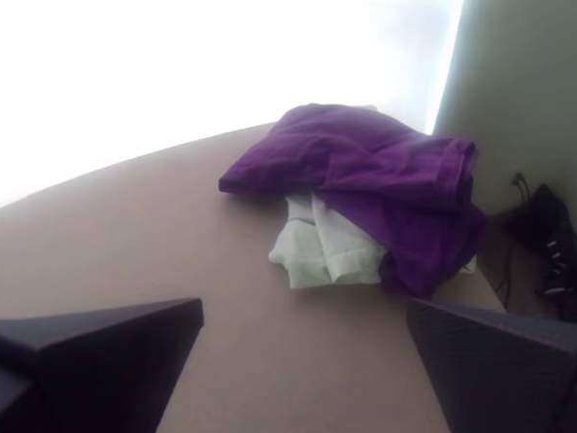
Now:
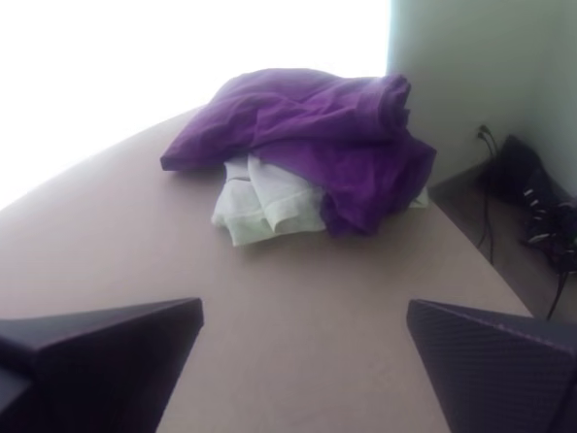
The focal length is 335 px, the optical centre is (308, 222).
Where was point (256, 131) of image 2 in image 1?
[328, 177]
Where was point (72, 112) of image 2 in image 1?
[122, 102]
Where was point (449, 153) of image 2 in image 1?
[484, 195]
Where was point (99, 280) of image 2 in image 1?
[143, 294]
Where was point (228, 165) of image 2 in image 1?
[290, 201]
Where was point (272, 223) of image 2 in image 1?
[333, 274]
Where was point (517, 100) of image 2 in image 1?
[556, 152]
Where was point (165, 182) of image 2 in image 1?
[220, 203]
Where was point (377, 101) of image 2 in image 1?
[456, 176]
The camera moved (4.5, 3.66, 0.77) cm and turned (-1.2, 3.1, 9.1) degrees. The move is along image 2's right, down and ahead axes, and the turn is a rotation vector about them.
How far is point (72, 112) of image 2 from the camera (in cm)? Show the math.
Same point in image 1: (122, 102)
Lens distortion: too large to triangulate
Depth by eye ≈ 51.4 cm
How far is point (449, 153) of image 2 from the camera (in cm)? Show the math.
Same point in image 1: (484, 195)
Lens distortion: too large to triangulate
Depth by eye ≈ 118.0 cm
